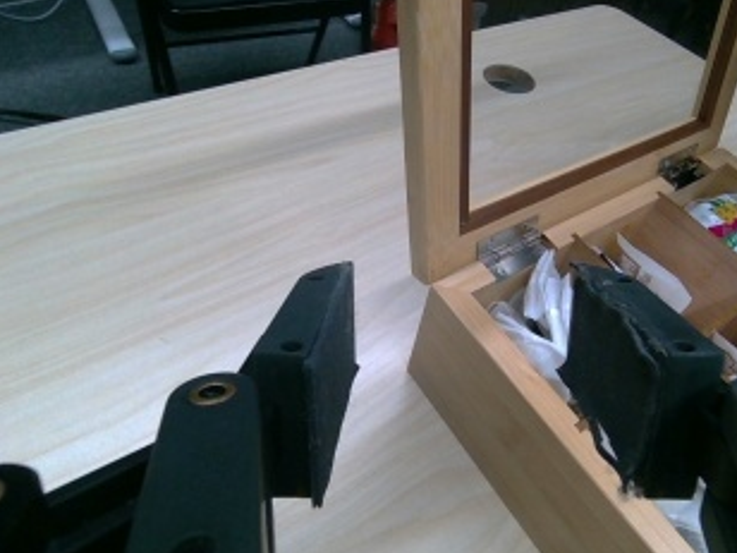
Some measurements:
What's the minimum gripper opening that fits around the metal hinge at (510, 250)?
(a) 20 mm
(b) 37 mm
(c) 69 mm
a
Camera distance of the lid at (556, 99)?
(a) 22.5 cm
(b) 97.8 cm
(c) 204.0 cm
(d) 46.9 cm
a
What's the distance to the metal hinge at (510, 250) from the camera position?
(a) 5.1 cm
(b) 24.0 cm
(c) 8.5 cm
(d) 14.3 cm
b
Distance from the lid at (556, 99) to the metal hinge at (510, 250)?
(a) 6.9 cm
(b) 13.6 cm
a
